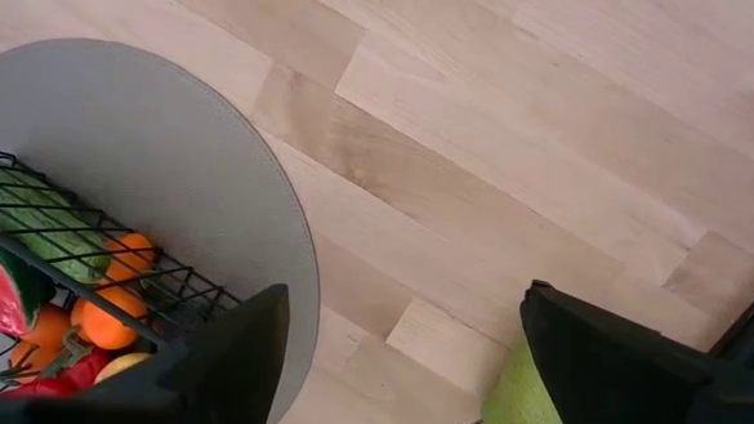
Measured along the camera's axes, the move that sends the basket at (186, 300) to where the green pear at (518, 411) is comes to 0.235 meters to the right, 0.057 meters down and 0.067 meters back.
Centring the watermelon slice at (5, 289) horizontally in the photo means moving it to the right.
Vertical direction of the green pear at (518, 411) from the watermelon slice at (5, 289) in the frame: down
